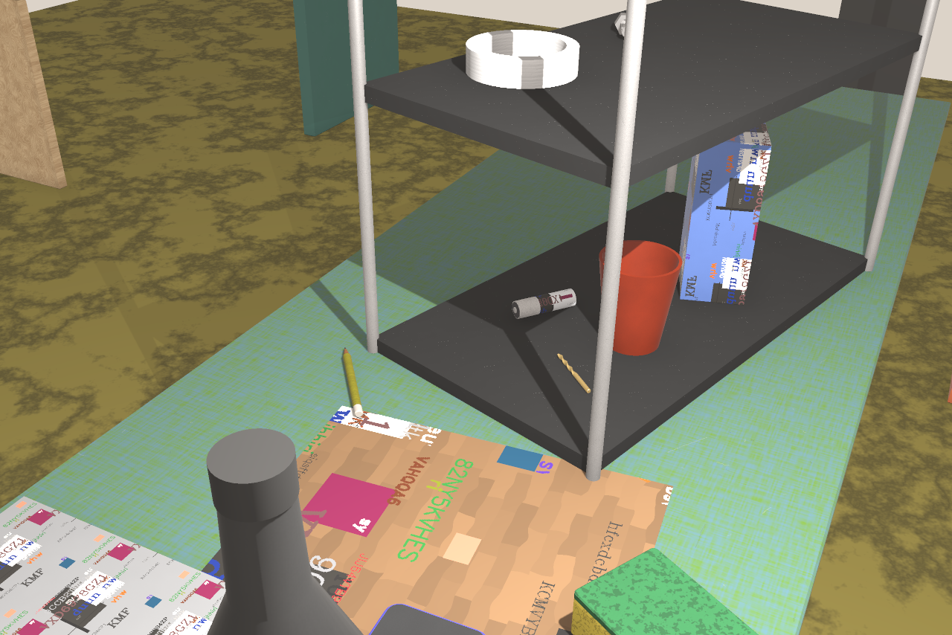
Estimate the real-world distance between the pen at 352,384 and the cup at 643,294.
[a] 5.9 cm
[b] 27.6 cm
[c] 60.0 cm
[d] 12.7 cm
b
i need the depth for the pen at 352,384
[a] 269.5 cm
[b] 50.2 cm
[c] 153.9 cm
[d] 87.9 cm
d
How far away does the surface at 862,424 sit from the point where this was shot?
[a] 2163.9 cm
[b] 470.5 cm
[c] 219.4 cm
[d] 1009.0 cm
c
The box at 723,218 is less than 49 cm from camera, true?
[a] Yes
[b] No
b
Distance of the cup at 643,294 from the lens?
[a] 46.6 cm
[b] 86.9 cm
b
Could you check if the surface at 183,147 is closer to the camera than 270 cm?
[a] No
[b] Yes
a
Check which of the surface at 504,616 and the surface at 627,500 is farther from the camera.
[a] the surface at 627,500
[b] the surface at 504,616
a
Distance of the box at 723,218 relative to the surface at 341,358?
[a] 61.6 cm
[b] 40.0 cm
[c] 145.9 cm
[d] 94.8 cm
b
